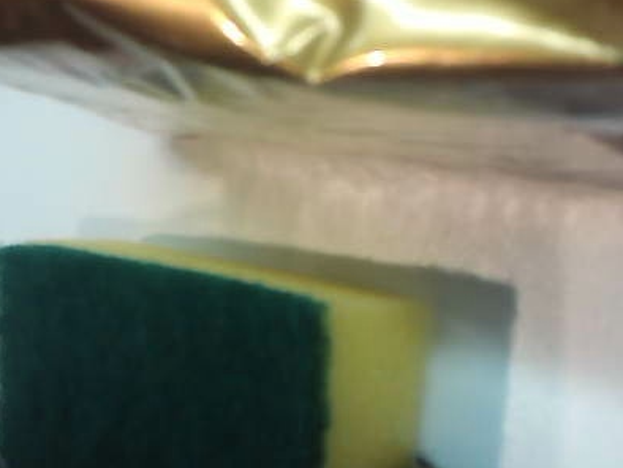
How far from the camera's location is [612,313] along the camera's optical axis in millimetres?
78

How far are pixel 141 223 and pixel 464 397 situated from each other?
0.198ft

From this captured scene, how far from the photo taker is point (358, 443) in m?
0.085

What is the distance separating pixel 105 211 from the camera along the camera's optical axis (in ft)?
0.410

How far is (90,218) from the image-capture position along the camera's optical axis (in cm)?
12.7

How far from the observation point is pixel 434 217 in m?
0.089

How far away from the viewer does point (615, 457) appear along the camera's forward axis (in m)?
0.078

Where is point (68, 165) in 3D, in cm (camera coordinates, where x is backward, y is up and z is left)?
(-13.1, 1.3, 4.5)

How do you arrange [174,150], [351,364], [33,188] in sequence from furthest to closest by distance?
[33,188] → [174,150] → [351,364]

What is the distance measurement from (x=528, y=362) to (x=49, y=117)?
97 mm

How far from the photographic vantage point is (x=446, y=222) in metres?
0.088

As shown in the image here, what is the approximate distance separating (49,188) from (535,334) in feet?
0.304

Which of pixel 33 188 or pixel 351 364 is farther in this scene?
pixel 33 188

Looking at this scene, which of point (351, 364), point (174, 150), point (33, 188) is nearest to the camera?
point (351, 364)

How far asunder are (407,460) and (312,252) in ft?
0.096

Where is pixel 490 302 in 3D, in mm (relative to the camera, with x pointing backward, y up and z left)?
(-85, -8, -21)

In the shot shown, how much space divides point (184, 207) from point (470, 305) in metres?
0.049

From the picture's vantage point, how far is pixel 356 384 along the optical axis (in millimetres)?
83

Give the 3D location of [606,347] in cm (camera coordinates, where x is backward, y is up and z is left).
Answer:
(-7.9, -1.2, -3.1)

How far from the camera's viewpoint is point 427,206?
3.53 inches

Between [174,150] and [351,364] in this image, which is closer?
[351,364]
